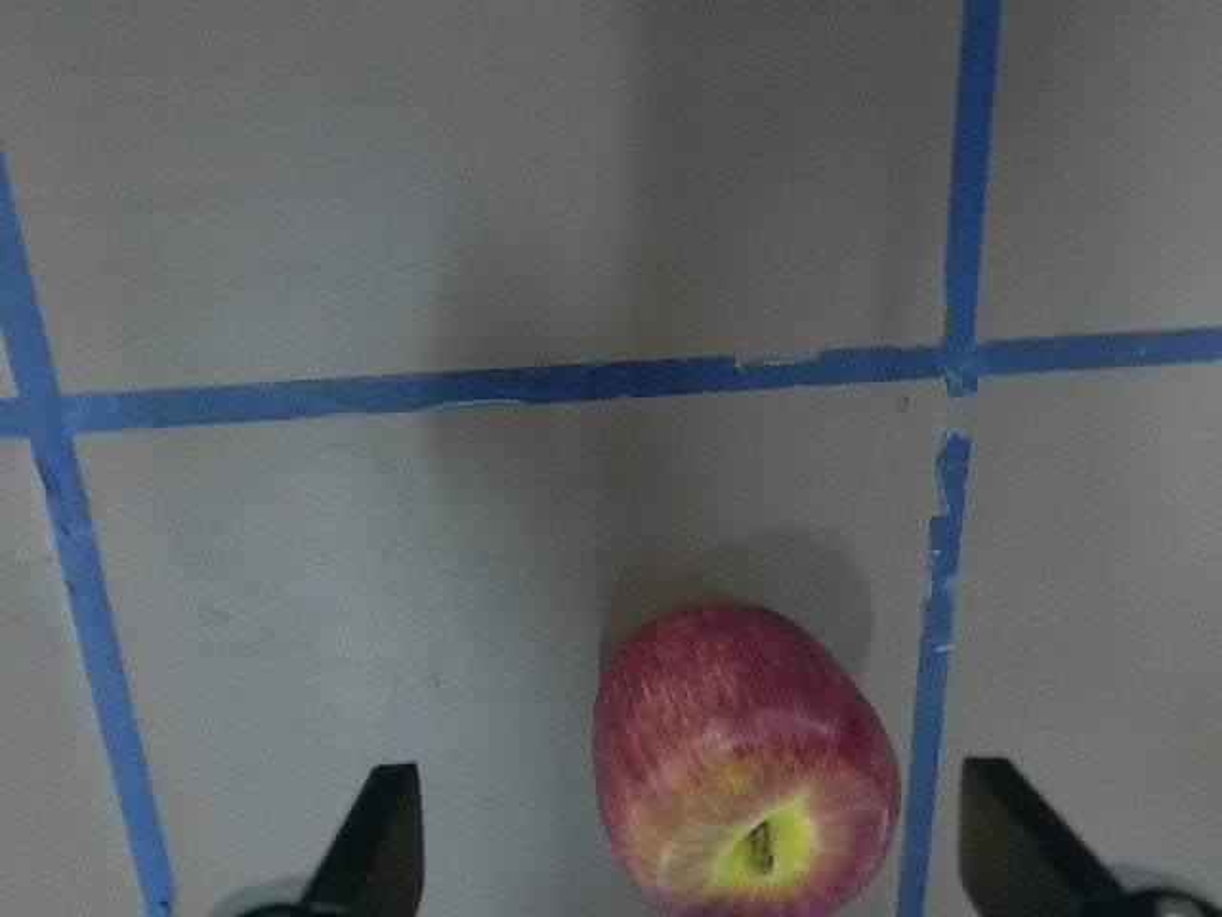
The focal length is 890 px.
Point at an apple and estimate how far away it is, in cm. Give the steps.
Location: (749, 772)
Edges: (594, 760), (896, 760)
Size in pixels = 896 - 594 = 302 px
Physical size ≈ 7.4 cm
Distance = focal length × physical size / size in pixels = 890 × 7.4 / 302 = 21.8 cm
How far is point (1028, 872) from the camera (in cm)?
12.0
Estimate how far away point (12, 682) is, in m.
0.242
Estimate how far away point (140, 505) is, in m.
0.231
